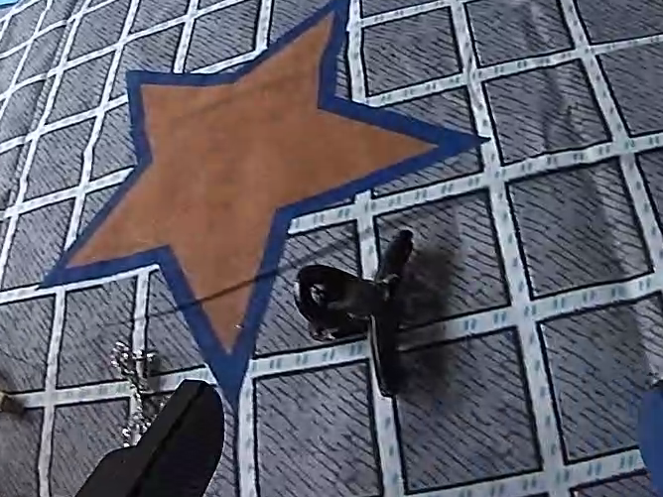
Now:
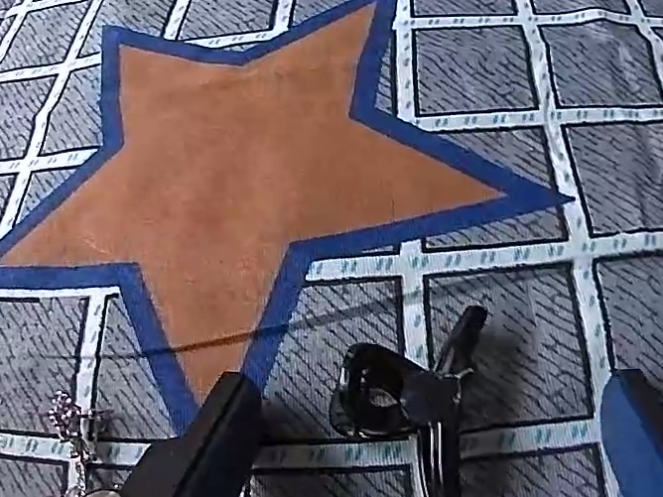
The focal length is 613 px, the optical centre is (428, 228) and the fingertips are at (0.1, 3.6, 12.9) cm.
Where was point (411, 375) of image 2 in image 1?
[354, 286]
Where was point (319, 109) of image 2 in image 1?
[293, 106]
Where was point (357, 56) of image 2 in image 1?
[320, 58]
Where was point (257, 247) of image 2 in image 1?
[254, 217]
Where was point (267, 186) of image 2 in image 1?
[258, 171]
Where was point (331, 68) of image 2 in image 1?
[301, 73]
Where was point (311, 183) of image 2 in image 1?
[290, 162]
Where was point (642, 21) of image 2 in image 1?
out of view
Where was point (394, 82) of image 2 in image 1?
[348, 74]
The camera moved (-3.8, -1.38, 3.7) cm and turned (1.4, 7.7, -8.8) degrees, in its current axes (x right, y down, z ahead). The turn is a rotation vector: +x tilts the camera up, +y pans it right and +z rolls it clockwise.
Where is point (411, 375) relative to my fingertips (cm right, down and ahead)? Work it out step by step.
In image 1: (354, 286)
Lens distortion: small
With the camera's turn undone = (354, 286) rotated by (-1.4, -7.7, 8.8) degrees = (259, 284)
Parallax in x = 259 - 411 = -152 px
Pixels from centre = 259 - 428 = -169 px
Depth = (focal length * move right - pixels from centre * move ahead) / parallax = (613 * (-3.8) - (-169) * 3.7) / (-152) = (-2329.4 - (-625.3)) / (-152) = -1704.1 / (-152) = 11.2 cm
Right of the camera = (x - centre x) * depth / focal length = (411 - 428) * 11.2 / 613 = -0.3 cm
Down from the camera = (y - centre y) * depth / focal length = (375 - 228) * 11.2 / 613 = 2.7 cm
From the fingertips = (right, down, depth) - fingertips = (-0.3, 2.7, 11.2) - (0.1, 3.6, 12.9) = (-0.4, -0.9, -1.7) cm
Between the fingers? maybe
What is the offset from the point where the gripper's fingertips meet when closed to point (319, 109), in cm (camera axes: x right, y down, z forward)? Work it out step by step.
In image 1: (293, 106)
Lens distortion: small
With the camera's turn undone = (293, 106) rotated by (-1.4, -7.7, 8.8) degrees = (225, 91)
Parallax in x = 225 - 319 = -94 px
Pixels from centre = 225 - 428 = -203 px
Depth = (focal length * move right - pixels from centre * move ahead) / parallax = (613 * (-3.8) - (-203) * 3.7) / (-94) = (-2329.4 - (-751.1)) / (-94) = -1578.3 / (-94) = 16.8 cm
Right of the camera = (x - centre x) * depth / focal length = (319 - 428) * 16.8 / 613 = -3.0 cm
Down from the camera = (y - centre y) * depth / focal length = (109 - 228) * 16.8 / 613 = -3.3 cm
From the fingertips = (right, down, depth) - fingertips = (-3.0, -3.3, 16.8) - (0.1, 3.6, 12.9) = (-3.1, -6.9, 3.9) cm
Between the fingers? no
